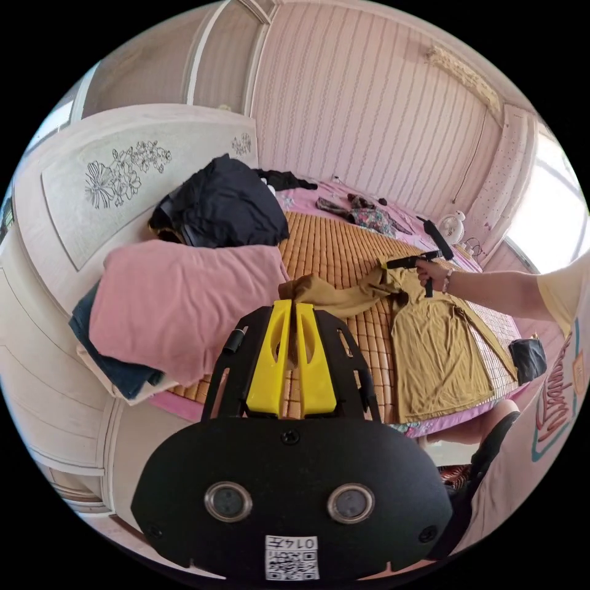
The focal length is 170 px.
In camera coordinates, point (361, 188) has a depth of 184 cm.
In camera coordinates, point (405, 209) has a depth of 173 cm.
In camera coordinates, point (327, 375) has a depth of 7 cm.
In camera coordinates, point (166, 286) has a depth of 30 cm.
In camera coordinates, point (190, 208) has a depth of 42 cm.
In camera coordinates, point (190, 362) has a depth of 28 cm.
